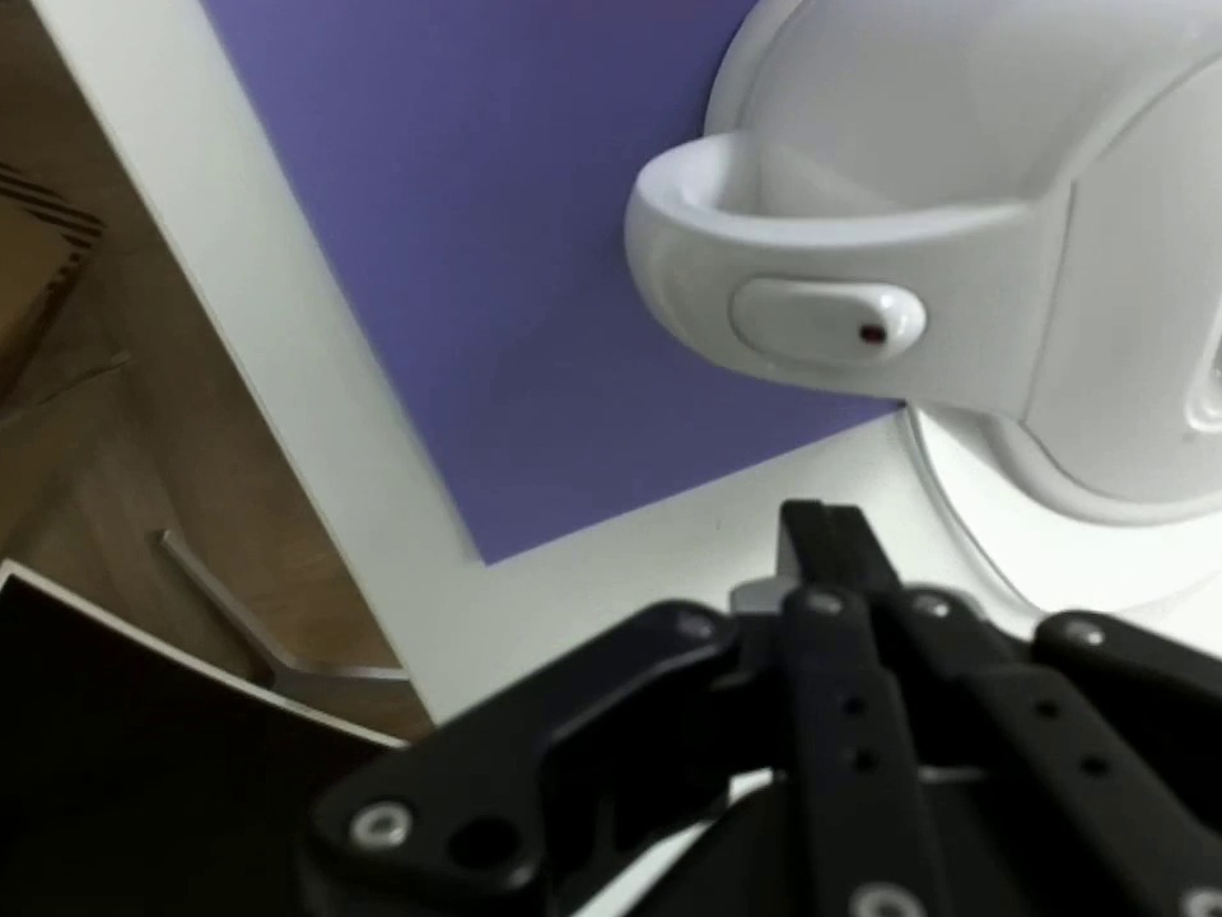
### At what distance from the camera does the oval white switch seen at 814,321 appear? Use centimetres. Round it.
18 cm

### How much length does the oval white switch seen at 814,321 have? Use centimetres. Round it.
4 cm

### How wide do my fingers need to spread to hold the oval white switch seen at 814,321? Use centimetres. Round it.
2 cm

